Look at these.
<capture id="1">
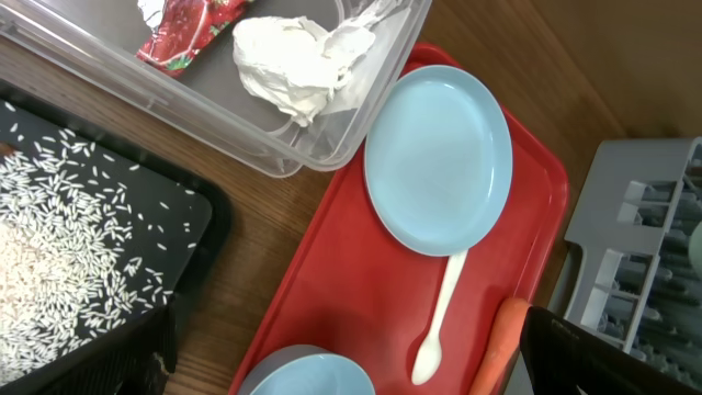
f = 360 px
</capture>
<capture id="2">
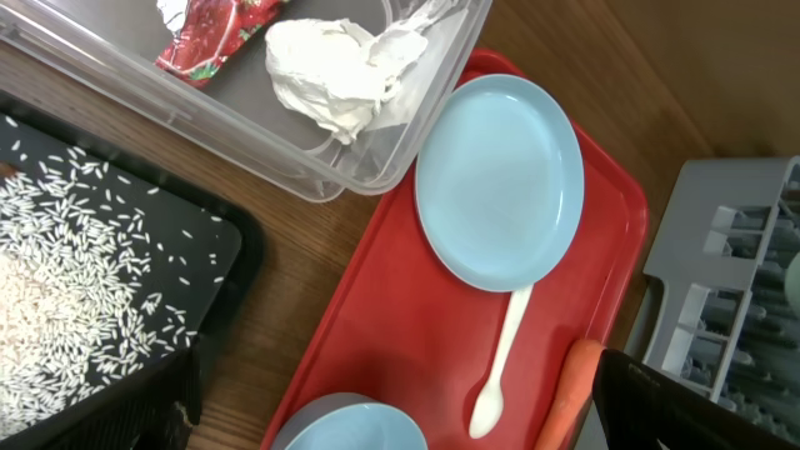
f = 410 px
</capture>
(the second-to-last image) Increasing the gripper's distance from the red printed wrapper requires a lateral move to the right.
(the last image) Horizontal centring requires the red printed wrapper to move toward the right.
